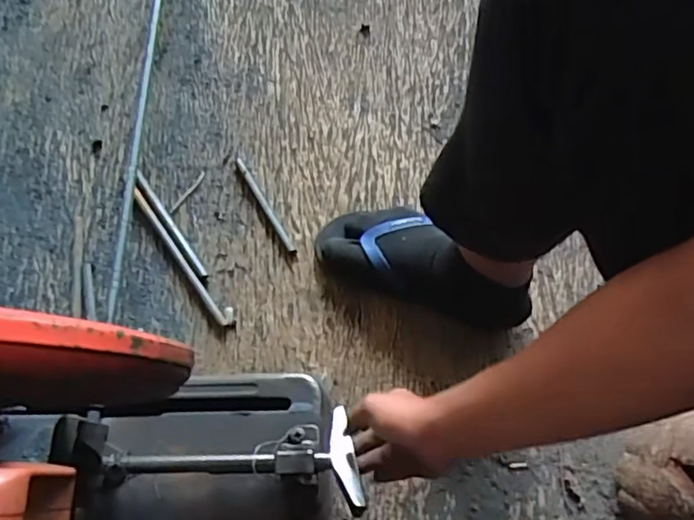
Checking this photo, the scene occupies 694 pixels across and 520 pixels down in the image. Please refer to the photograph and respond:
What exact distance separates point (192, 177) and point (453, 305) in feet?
1.262

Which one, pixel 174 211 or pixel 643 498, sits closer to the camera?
pixel 643 498

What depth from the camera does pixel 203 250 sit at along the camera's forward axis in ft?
2.508

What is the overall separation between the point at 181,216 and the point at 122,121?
173 millimetres

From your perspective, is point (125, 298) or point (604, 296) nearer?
point (604, 296)

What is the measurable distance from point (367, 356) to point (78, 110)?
0.534 meters

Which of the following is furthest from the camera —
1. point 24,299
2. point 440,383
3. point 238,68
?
point 238,68

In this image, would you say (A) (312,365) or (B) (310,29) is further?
(B) (310,29)

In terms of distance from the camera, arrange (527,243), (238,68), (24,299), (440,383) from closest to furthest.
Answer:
(527,243) → (440,383) → (24,299) → (238,68)

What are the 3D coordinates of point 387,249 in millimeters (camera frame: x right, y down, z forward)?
(46, -12, 693)

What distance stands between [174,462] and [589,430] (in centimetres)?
38.3

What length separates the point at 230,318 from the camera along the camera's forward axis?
0.726 metres

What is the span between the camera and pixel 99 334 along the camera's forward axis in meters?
0.335

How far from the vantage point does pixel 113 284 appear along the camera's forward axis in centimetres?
76.2

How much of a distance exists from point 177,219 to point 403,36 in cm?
40.9

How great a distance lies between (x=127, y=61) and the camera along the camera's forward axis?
2.870ft

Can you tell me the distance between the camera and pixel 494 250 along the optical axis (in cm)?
50.7

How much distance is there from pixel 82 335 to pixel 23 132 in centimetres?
63.7

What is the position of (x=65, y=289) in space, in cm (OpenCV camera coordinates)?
(-35.4, 3.7, 76.2)

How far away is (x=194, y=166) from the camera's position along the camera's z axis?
0.808 m

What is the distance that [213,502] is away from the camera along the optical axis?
598mm

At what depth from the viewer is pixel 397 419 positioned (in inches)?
19.74

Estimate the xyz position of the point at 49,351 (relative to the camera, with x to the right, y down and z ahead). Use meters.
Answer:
(-0.154, 0.047, 0.315)
